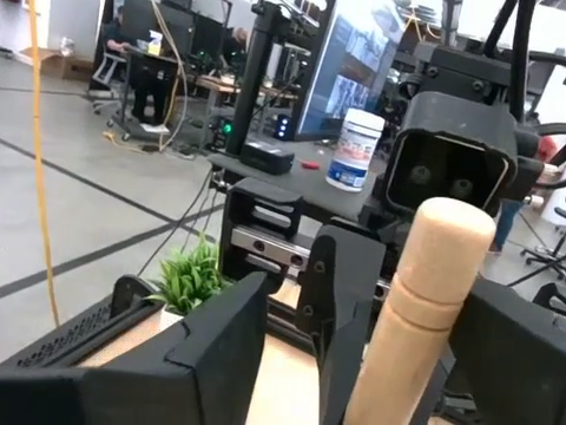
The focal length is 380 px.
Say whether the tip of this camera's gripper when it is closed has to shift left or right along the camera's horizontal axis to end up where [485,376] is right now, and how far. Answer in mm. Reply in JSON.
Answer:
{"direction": "right", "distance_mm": 25}

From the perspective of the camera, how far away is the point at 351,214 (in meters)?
0.894

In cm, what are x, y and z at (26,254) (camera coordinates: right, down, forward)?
(-131.3, 21.6, 205.9)

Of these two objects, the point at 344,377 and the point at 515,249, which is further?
the point at 515,249

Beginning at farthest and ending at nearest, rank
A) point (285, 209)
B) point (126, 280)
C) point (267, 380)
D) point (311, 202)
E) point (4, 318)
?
1. point (4, 318)
2. point (311, 202)
3. point (126, 280)
4. point (267, 380)
5. point (285, 209)

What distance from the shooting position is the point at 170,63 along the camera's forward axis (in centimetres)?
432.8

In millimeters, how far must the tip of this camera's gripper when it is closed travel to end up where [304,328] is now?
78

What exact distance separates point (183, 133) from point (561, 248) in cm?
471.9

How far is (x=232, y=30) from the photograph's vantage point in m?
5.066

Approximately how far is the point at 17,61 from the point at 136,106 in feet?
9.132

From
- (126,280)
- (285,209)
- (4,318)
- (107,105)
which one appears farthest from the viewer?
(107,105)

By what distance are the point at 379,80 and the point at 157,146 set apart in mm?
3649

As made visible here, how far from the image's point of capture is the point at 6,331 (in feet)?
5.174

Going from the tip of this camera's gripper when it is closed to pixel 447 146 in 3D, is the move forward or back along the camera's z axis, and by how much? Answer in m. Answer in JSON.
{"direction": "forward", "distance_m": 0.045}

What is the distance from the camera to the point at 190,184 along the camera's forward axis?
366.4 centimetres

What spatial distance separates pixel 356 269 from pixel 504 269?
4.054m

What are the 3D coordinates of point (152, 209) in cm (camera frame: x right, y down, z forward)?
(-97.2, -2.1, 296.0)

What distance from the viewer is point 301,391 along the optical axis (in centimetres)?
52.7

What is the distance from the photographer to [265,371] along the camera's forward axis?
0.547 m

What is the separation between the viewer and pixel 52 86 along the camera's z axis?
18.245ft

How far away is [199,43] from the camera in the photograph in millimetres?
4520

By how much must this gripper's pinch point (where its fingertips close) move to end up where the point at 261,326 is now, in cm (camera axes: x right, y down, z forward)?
(-2.5, 0.9, -0.9)

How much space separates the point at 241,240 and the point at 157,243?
246.6cm

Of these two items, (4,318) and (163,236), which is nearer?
(4,318)

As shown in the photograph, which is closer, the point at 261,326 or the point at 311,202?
the point at 261,326

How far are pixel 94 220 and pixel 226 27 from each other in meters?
3.253

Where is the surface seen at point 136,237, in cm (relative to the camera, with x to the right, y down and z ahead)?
(-93.3, 16.3, 252.3)
